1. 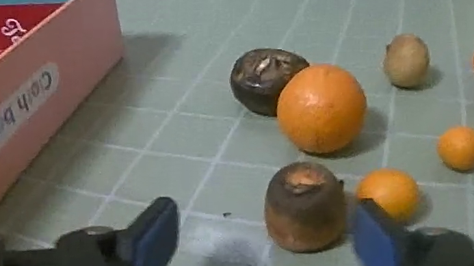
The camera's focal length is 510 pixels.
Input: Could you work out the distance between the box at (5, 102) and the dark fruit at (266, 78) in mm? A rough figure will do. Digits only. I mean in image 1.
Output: 119
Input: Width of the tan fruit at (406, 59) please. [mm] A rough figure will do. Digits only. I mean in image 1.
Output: 24
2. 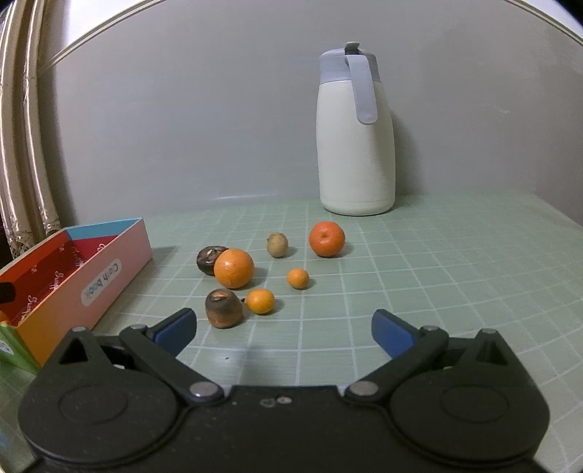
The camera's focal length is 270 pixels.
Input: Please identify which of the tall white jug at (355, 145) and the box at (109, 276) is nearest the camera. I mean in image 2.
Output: box
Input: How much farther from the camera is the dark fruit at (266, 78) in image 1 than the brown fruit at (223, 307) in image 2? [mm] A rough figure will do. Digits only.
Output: 45
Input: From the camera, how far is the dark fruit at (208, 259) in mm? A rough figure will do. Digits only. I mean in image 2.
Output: 270
